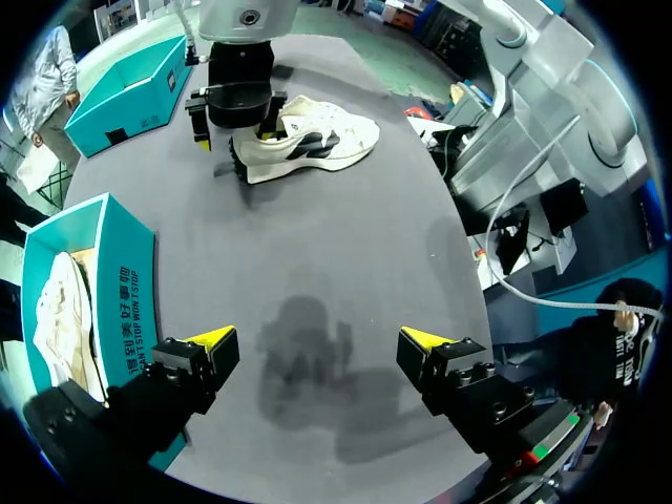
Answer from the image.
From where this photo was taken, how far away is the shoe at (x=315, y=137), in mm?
The camera is 323 millimeters from the shoe at (x=315, y=137).
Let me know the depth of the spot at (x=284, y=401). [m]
0.269 meters from the camera.
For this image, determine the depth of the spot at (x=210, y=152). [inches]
14.2 inches from the camera.
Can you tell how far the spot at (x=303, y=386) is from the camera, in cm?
28.2 centimeters.
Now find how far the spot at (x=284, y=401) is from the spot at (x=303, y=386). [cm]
Best guess: 3.9 centimeters.
